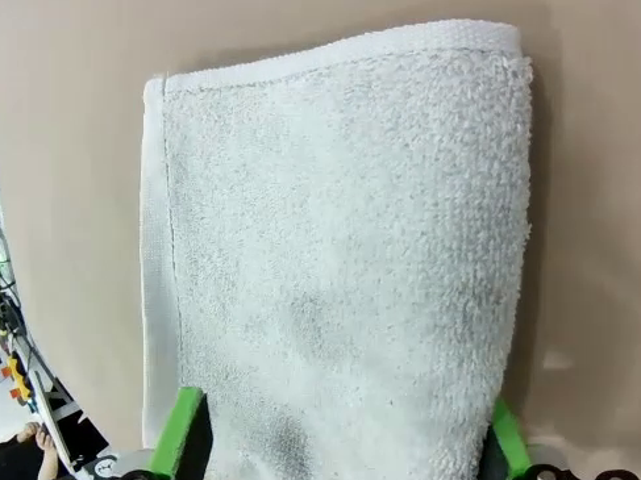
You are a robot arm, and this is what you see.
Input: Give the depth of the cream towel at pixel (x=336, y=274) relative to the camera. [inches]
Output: 5.4 inches.
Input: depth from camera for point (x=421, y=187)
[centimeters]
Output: 11.1 centimeters.
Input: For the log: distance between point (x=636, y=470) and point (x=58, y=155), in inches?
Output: 16.1 inches.
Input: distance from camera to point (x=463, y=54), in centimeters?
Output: 9.8 centimeters.
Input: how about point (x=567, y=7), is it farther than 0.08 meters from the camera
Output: Yes.
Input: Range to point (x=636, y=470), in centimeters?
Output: 10.8 centimeters.
